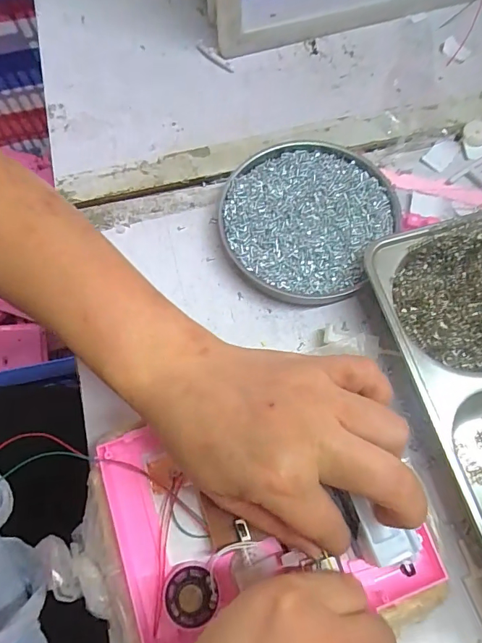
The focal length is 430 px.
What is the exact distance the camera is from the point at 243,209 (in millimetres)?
327

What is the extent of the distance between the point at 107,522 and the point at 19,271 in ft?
0.486

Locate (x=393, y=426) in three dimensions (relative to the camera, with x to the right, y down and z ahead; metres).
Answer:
(0.069, 0.047, 0.195)

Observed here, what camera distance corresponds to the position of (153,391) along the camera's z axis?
0.685 ft

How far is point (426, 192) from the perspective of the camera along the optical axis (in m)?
0.357

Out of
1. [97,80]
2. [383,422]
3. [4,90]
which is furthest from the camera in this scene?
[4,90]

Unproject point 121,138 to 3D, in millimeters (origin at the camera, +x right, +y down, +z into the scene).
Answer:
(-103, -158, 374)

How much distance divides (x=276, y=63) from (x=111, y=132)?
0.170m

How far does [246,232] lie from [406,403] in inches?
6.64

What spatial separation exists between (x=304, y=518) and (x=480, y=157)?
336 millimetres

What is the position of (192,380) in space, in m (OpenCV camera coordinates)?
(-0.023, 0.029, 0.209)

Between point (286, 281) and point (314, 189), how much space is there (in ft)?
0.260

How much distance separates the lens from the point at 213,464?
0.194 metres

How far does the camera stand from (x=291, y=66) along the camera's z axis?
1.328ft

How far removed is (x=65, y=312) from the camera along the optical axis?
224mm

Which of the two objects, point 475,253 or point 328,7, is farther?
point 328,7

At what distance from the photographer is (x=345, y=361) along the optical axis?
21.4cm

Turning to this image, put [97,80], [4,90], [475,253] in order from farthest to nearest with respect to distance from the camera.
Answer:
[4,90]
[97,80]
[475,253]

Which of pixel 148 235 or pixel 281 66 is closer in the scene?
pixel 148 235

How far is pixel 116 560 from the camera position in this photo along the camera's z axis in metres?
0.239

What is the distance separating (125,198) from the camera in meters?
0.360

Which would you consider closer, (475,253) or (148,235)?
(475,253)

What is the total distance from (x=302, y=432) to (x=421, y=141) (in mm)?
305
